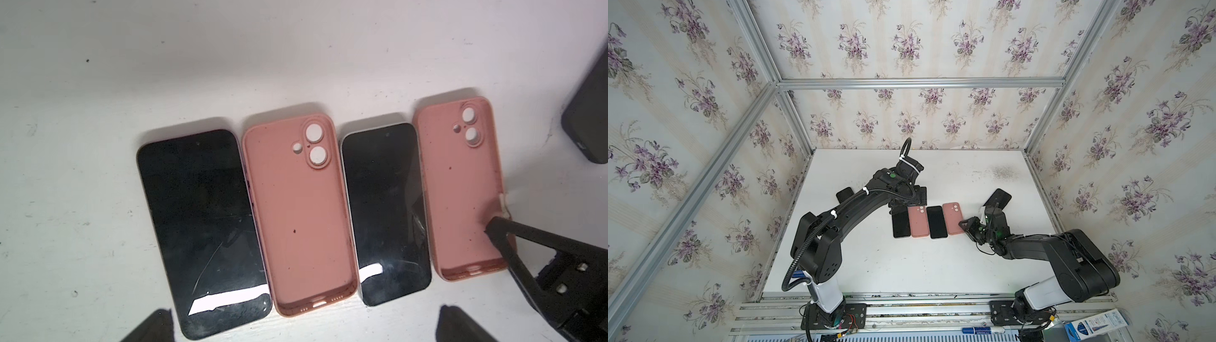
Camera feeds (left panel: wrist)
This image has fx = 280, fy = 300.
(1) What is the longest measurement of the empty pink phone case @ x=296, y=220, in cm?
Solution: Roughly 15.4 cm.
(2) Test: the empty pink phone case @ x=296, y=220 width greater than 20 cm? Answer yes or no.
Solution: no
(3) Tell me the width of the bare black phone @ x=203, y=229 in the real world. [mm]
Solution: It measures about 71 mm.
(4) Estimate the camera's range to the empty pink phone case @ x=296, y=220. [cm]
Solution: 23.7 cm, roughly.
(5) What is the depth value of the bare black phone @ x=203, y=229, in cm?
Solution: The depth is 21.8 cm.
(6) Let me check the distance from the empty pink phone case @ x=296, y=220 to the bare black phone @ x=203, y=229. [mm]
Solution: I'd say 73 mm.
